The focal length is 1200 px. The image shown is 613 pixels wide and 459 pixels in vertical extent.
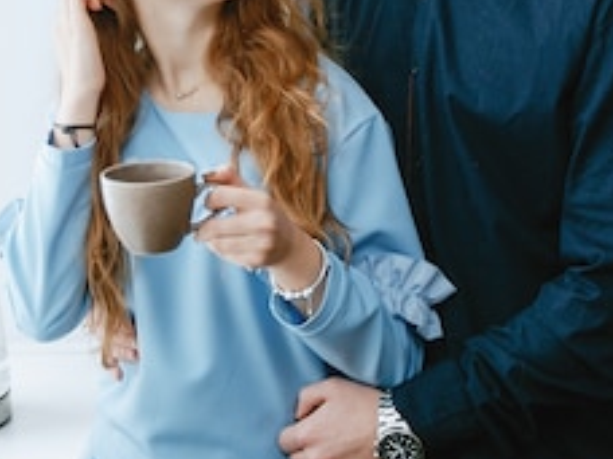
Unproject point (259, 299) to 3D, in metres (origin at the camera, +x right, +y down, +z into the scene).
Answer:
(-0.05, 0.08, 1.34)

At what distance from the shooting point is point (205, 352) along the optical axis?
1330mm

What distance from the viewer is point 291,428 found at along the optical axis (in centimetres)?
133

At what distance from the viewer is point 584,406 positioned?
4.57ft

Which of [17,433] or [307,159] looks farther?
[17,433]

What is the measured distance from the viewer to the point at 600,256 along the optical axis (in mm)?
1299

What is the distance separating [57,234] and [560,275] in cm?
56

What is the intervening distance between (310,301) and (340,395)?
0.50ft

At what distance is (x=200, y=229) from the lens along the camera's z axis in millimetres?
1173

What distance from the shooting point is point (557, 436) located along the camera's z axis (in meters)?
1.39

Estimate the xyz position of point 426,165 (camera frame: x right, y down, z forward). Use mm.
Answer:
(134, -74, 1384)

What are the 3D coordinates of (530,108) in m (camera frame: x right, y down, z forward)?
(0.24, -0.13, 1.32)

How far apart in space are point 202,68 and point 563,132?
1.35ft

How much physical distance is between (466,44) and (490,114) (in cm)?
9

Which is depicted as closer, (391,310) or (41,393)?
(391,310)

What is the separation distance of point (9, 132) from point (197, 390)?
0.69 metres

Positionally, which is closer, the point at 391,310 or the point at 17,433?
the point at 391,310

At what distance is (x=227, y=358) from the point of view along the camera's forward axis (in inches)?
52.6

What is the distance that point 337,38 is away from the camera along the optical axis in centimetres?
151

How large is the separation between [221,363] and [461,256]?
29 centimetres

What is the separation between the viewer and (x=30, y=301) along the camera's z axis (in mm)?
1380
